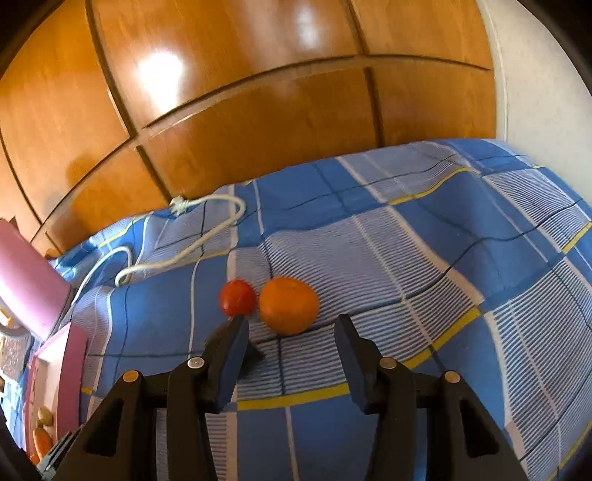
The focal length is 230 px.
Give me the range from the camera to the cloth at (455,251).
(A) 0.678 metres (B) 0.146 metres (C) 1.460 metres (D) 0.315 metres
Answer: (B)
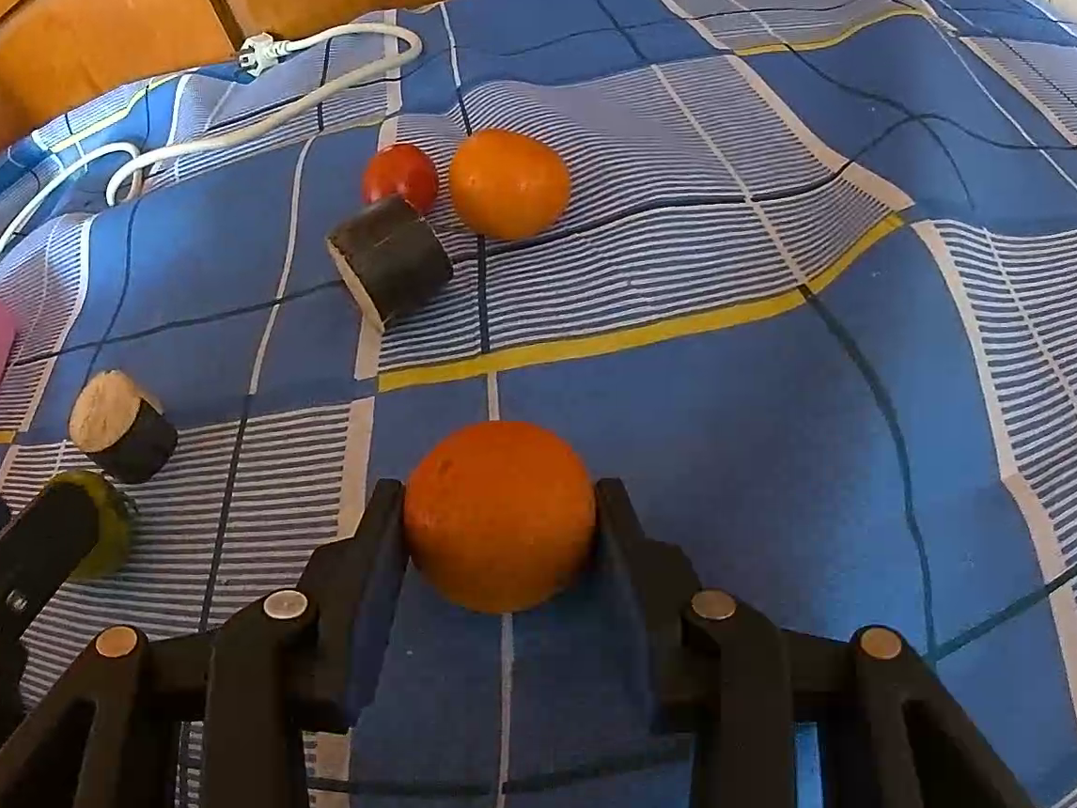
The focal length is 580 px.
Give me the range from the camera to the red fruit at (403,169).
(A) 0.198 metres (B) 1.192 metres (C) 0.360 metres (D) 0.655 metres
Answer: (A)
